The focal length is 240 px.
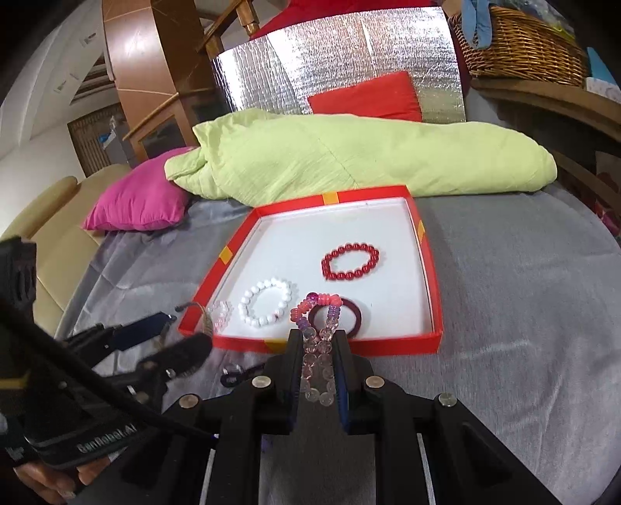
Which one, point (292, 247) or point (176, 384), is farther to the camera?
point (292, 247)

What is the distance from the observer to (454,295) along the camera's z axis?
8.06 inches

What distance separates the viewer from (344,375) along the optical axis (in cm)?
8.1

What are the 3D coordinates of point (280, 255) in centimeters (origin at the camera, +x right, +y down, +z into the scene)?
(-4.6, -2.6, 32.8)

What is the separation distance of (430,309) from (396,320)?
0.113ft

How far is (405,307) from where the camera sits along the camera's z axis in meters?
0.208

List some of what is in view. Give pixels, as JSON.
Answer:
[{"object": "pink-and-clear beaded bracelet", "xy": [316, 311]}]

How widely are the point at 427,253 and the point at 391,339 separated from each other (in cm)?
10.7

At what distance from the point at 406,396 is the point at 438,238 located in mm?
259

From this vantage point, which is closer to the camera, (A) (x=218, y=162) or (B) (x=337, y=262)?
(B) (x=337, y=262)

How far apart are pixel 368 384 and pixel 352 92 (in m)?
0.962

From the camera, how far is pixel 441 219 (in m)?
0.303

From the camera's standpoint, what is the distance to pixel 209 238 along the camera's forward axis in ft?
1.521

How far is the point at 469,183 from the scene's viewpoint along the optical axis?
315 mm

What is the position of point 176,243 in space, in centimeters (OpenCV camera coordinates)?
(-34.6, -7.6, 52.2)

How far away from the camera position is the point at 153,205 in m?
0.509

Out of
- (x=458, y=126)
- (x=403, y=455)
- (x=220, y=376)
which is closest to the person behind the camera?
(x=403, y=455)

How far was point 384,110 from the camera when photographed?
2.250ft
